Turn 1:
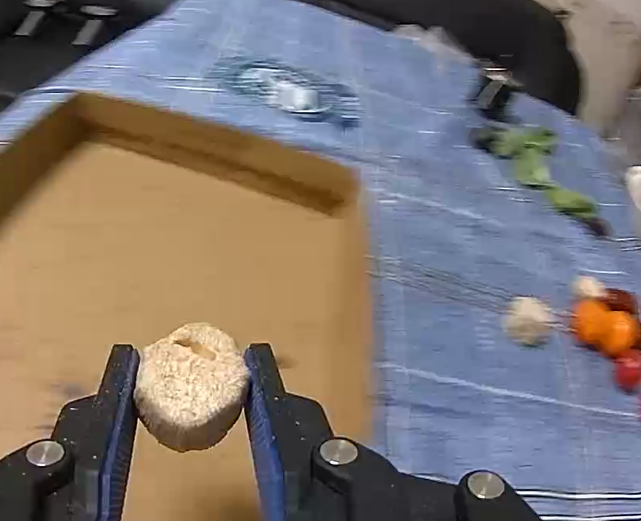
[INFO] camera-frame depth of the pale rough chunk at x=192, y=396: 3.9 inches
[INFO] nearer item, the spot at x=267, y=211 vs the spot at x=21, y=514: the spot at x=21, y=514
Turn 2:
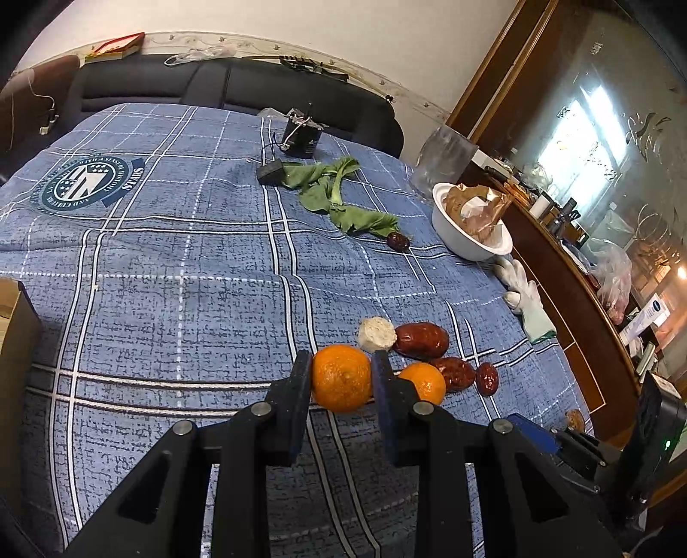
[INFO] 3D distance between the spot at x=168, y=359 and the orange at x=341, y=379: 3.9 inches
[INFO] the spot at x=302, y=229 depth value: 9.3 inches
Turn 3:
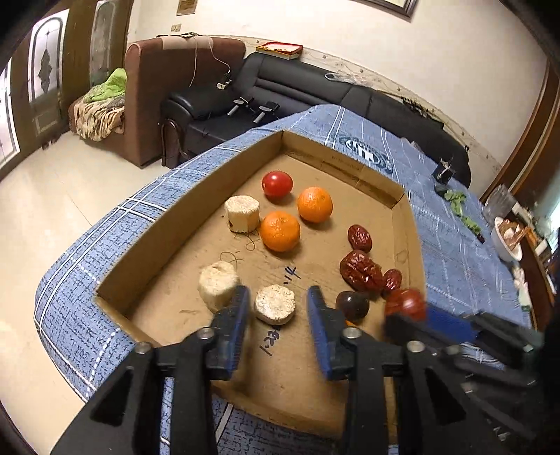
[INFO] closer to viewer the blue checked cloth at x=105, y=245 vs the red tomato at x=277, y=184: the blue checked cloth
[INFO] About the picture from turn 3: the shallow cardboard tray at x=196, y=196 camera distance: 6.4 inches
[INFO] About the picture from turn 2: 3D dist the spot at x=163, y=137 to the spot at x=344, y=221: 12.1 inches
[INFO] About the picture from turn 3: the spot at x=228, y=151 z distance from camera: 10.4 inches
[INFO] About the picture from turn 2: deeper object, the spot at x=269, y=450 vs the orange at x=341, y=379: the orange at x=341, y=379
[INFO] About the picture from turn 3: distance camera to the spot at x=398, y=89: 43.0 inches
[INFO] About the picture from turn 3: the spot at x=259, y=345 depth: 5.0 inches
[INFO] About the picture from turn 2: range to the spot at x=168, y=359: 4.8 inches
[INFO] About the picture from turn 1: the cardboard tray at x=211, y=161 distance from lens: 12.6 inches
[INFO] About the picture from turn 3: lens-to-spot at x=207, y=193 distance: 7.0 inches
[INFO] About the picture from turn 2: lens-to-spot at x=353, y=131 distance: 43.0 inches
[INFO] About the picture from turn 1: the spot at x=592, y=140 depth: 28.3 inches
